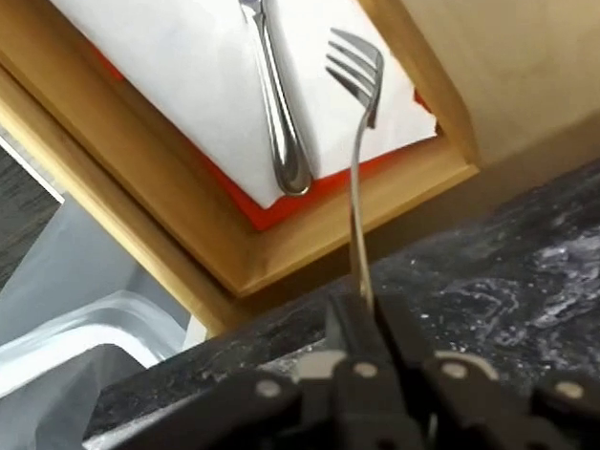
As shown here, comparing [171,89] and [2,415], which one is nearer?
[171,89]

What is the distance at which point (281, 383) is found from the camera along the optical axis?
120 mm

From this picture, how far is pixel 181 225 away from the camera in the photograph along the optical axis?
39.2cm

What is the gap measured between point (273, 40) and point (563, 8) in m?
0.144

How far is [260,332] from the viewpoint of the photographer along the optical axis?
327 millimetres

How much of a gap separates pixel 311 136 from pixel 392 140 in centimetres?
4.5

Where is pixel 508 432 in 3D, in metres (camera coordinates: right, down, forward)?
(0.030, 0.030, 0.102)

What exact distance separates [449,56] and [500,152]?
0.215ft

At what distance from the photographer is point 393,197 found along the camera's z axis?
368 mm

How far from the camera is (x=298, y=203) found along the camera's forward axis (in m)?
0.417

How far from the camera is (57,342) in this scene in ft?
1.817

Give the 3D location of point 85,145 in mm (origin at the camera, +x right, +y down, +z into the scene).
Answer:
(-112, -41, 360)

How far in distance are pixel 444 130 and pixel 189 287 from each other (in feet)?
0.518

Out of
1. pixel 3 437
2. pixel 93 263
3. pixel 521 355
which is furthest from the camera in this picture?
pixel 3 437

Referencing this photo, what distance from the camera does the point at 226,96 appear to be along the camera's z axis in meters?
0.390

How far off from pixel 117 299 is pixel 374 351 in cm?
47.5

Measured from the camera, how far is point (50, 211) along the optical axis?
1432 millimetres

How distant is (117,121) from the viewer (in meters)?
0.382

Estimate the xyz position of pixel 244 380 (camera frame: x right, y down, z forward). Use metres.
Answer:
(-0.010, 0.027, 0.119)

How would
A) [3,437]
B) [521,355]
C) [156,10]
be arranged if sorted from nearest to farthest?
[521,355], [156,10], [3,437]

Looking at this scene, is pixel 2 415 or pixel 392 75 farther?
pixel 2 415

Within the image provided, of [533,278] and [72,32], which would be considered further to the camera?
[72,32]

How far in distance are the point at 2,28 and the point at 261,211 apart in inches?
6.94
